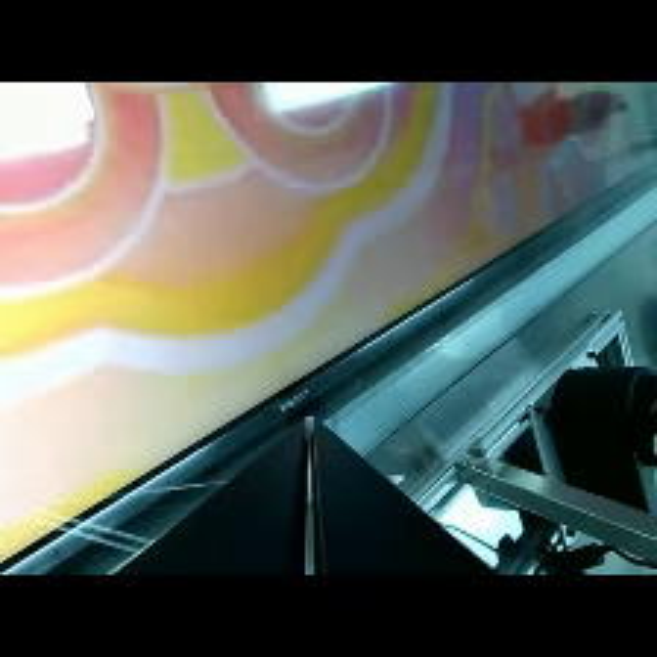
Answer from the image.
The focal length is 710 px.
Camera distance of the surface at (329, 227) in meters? ~0.506 m
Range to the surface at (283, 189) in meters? ~0.475 m
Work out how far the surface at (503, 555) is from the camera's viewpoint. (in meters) ~0.611 m
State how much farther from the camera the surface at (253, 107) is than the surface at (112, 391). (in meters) ~0.076 m
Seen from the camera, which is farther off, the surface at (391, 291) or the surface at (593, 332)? the surface at (593, 332)
